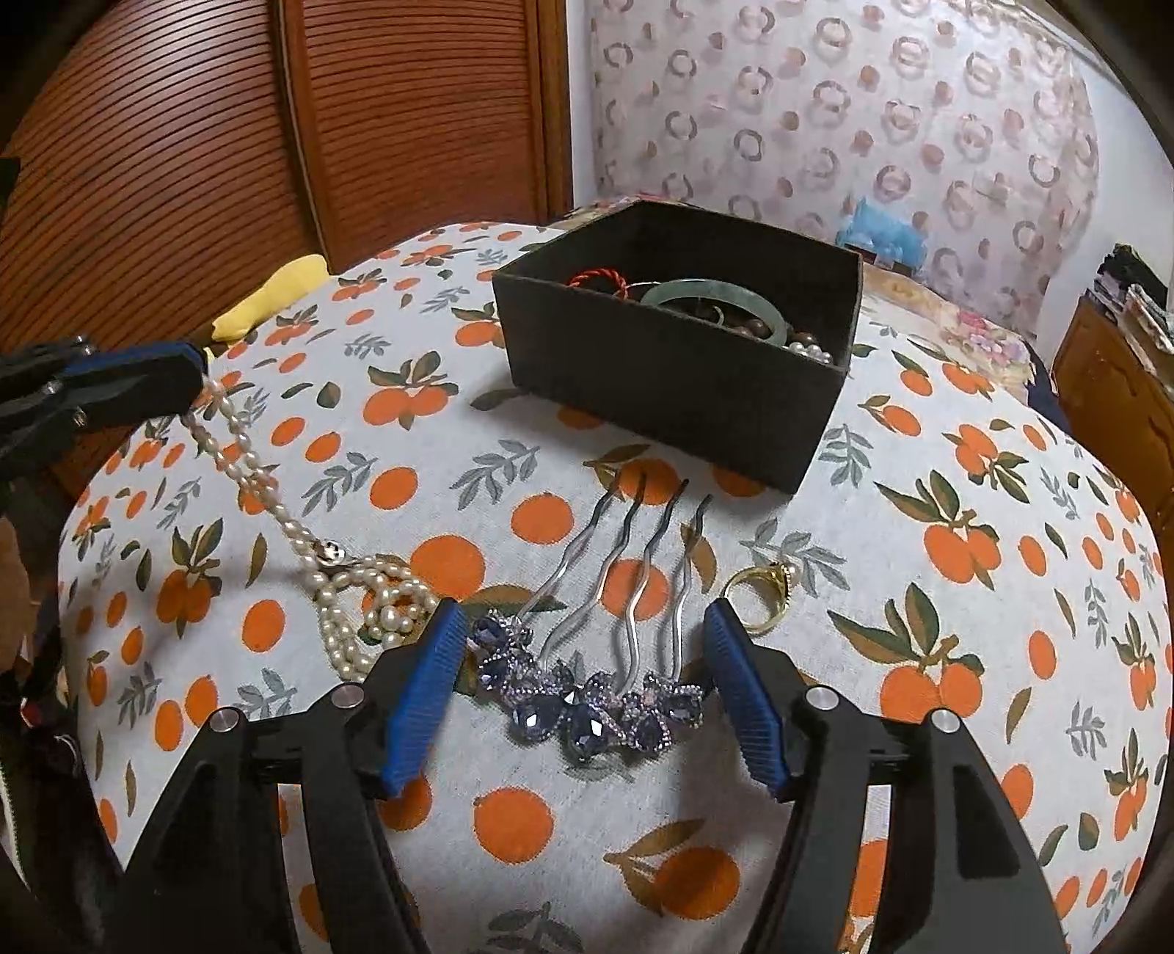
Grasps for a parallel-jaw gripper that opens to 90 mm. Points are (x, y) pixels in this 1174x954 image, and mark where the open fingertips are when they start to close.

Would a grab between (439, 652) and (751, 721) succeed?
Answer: Yes

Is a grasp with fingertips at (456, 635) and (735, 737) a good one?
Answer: Yes

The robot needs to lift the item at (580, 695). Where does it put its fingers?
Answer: [[458, 645], [729, 733]]

